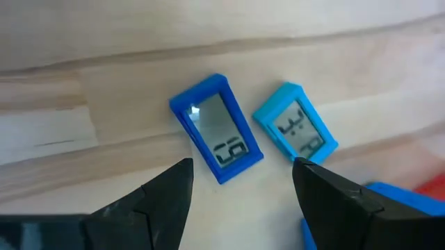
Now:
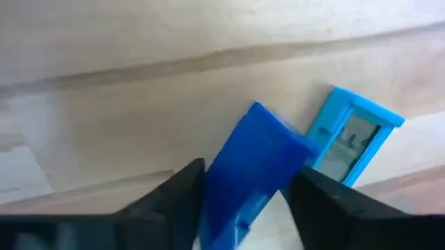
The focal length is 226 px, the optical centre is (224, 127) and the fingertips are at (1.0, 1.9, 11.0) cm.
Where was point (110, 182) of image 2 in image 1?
[143, 138]
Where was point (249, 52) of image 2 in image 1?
[242, 42]
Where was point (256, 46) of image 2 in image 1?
[246, 38]
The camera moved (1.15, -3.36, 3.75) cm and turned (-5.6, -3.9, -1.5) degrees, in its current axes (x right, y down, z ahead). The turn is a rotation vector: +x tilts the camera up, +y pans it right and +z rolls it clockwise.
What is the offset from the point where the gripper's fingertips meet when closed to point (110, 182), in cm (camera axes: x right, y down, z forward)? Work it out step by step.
In image 1: (143, 138)
Lens distortion: small
Without the rotation = (143, 138) rotated by (5.6, 3.9, 1.5) degrees = (160, 114)
Shift in y = 114 − 182 = -68 px
Pixels from centre = 114 − 127 = -13 px
Depth = (focal length × move down − pixels from centre × move ahead) / shift = (226 × (-3.36) − (-13) × 3.75) / (-68) = (-759.36 − (-48.75)) / (-68) = -710.61 / (-68) = 10.5 cm
Right of the camera = (x − centre x) × depth / focal length = (110 − 224) × 10.5 / 226 = -5.3 cm
Down from the camera = (y − centre y) × depth / focal length = (182 − 127) × 10.5 / 226 = 2.6 cm
Offset = (right, down, depth) − fingertips = (-5.3, 2.6, 10.5) − (1.0, 1.9, 11.0) = (-6.3, 0.7, -0.5) cm
Would the fingertips close on that exact spot? no
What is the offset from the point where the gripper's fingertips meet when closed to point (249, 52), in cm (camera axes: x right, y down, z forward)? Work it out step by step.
In image 1: (242, 42)
Lens distortion: small
Without the rotation = (242, 42) rotated by (5.6, 3.9, 1.5) degrees = (261, 16)
Shift in y = 16 − 52 = -36 px
Pixels from centre = 16 − 127 = -111 px
Depth = (focal length × move down − pixels from centre × move ahead) / shift = (226 × (-3.36) − (-111) × 3.75) / (-36) = (-759.36 − (-416.25)) / (-36) = -343.11 / (-36) = 9.5 cm
Right of the camera = (x − centre x) × depth / focal length = (249 − 224) × 9.5 / 226 = 1.1 cm
Down from the camera = (y − centre y) × depth / focal length = (52 − 127) × 9.5 / 226 = -3.2 cm
Offset = (right, down, depth) − fingertips = (1.1, -3.2, 9.5) − (1.0, 1.9, 11.0) = (0.1, -5.1, -1.5) cm
Would the fingertips close on that exact spot? no
